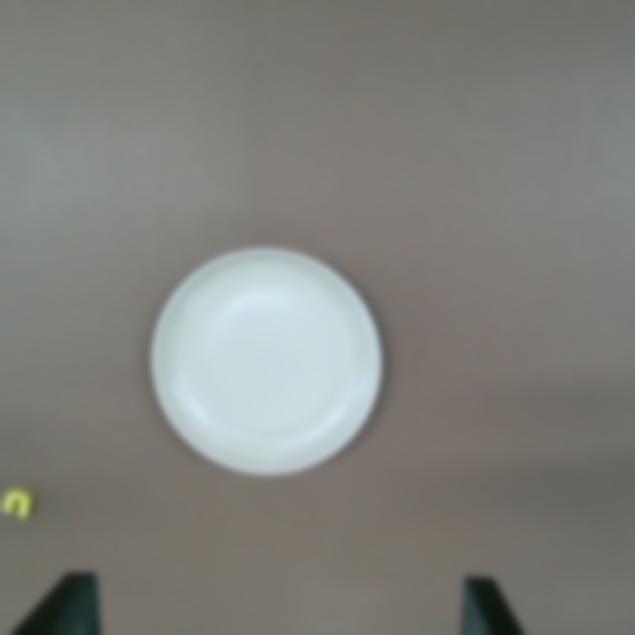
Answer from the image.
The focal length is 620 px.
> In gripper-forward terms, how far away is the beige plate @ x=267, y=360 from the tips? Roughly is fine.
The beige plate @ x=267, y=360: 0.40 m.
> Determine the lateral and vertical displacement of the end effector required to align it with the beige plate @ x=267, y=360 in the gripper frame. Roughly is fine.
Roughly 0.04 m left and 0.02 m up.
